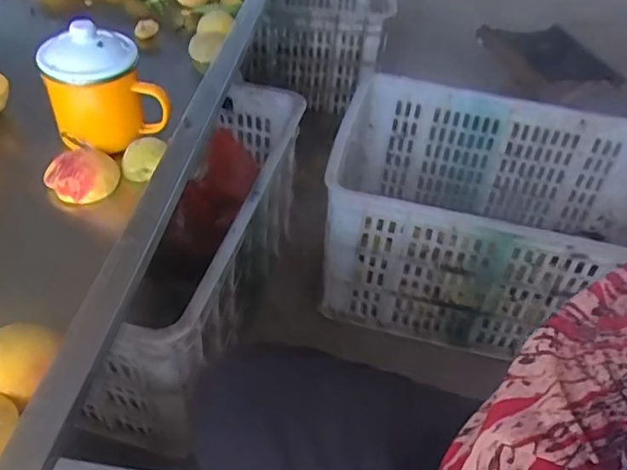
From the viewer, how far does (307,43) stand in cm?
138.2

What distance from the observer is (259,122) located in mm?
1055

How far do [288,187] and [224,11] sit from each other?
31.4 centimetres

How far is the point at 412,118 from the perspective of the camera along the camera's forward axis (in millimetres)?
1106

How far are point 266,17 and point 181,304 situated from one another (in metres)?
0.789

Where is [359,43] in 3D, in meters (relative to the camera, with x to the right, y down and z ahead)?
(0.107, -0.441, 1.371)

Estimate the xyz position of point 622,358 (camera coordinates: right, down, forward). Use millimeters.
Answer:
(145, 58, 280)

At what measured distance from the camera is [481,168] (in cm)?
111.5

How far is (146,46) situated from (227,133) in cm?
26.2

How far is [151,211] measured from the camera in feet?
1.642

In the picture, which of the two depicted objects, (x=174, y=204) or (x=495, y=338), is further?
(x=495, y=338)

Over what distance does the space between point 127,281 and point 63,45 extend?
0.267 m

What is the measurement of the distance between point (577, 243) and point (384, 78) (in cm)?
45.2

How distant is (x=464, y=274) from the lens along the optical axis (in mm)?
885

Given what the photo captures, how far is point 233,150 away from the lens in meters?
1.084

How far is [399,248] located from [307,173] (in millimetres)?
473

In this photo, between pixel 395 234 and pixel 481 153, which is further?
pixel 481 153

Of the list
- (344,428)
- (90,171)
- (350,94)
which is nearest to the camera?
(344,428)

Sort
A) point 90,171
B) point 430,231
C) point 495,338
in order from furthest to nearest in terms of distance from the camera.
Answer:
point 495,338, point 430,231, point 90,171

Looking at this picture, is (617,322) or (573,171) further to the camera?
(573,171)

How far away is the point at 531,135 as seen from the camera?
107.5cm

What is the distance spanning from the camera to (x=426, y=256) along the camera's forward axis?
34.63 inches

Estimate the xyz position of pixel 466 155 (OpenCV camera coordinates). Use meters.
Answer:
(0.293, -0.153, 1.139)
